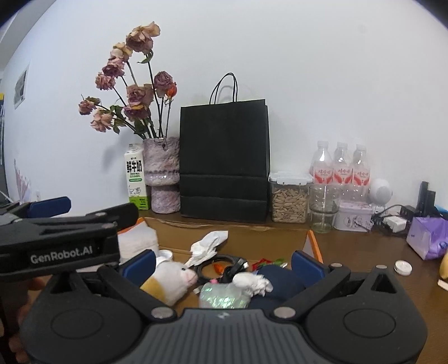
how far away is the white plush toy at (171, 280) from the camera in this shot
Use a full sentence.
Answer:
Along the camera's viewing axis, the white plush toy at (171, 280) is 0.252 m out.
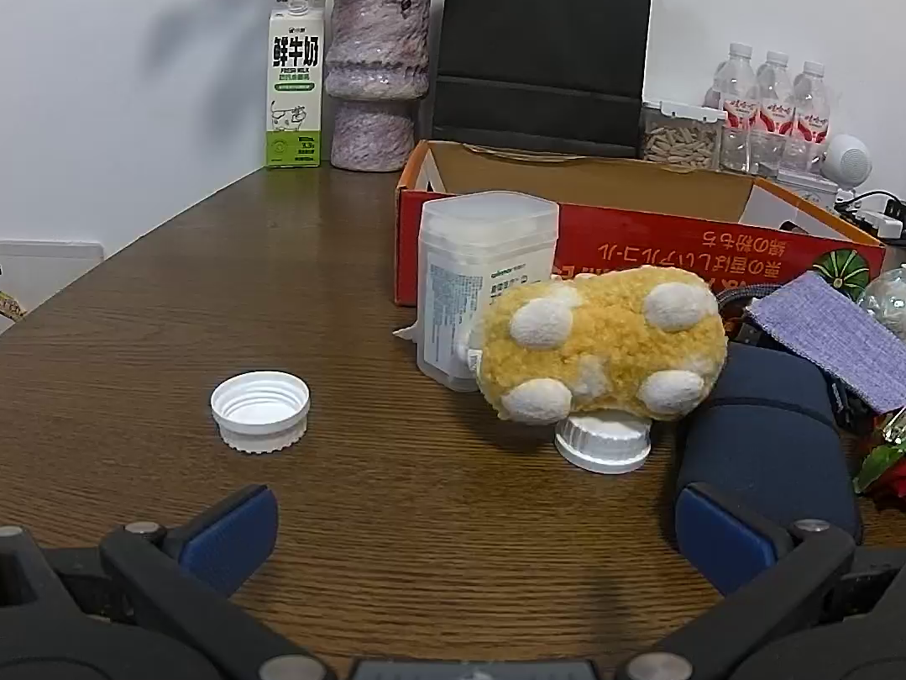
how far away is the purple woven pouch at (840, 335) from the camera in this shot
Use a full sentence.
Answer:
Along the camera's viewing axis, the purple woven pouch at (840, 335) is 0.312 m out.
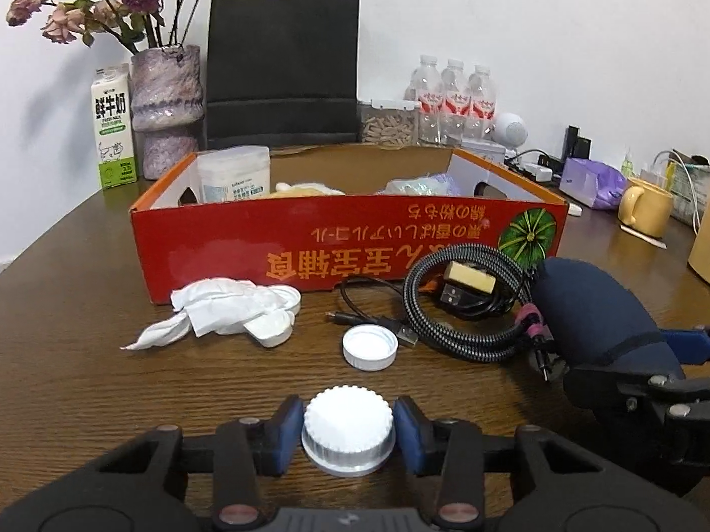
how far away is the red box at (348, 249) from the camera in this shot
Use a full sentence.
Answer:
Along the camera's viewing axis, the red box at (348, 249) is 0.247 m out.
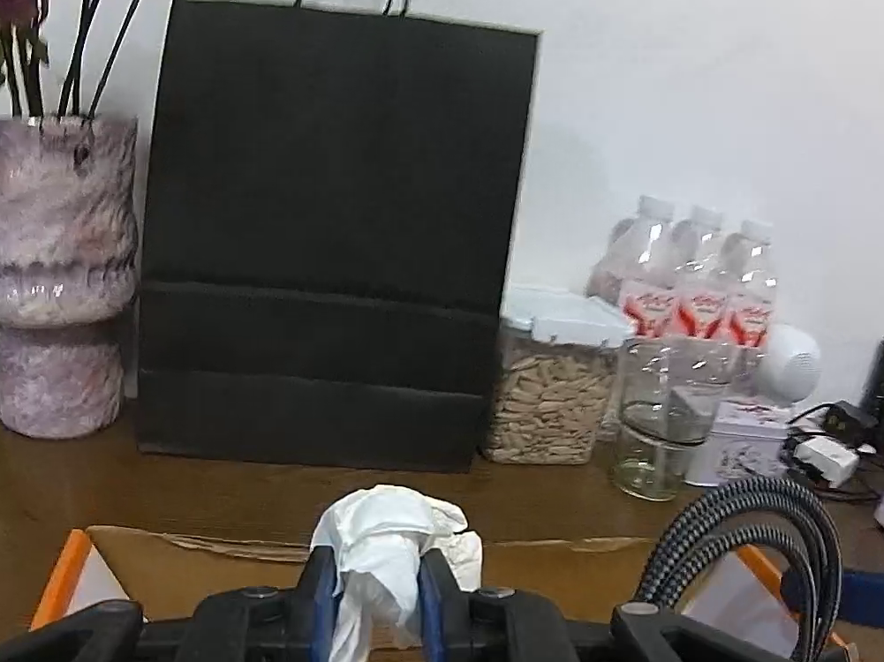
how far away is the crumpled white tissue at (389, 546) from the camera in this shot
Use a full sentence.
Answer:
Along the camera's viewing axis, the crumpled white tissue at (389, 546) is 0.138 m out.
